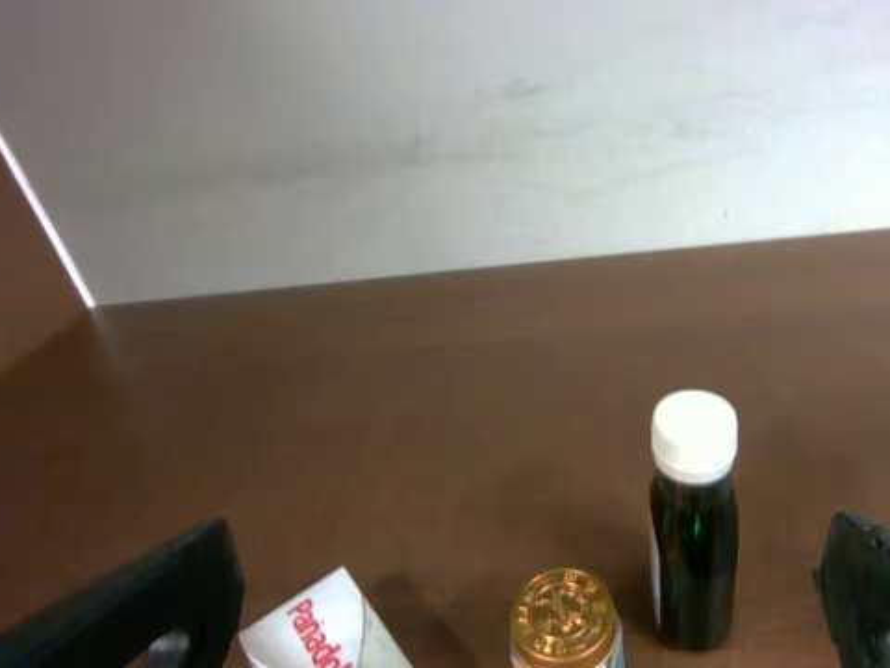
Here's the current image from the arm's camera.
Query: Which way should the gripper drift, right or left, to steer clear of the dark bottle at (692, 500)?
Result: Left.
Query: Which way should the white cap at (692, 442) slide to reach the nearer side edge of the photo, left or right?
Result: Right.
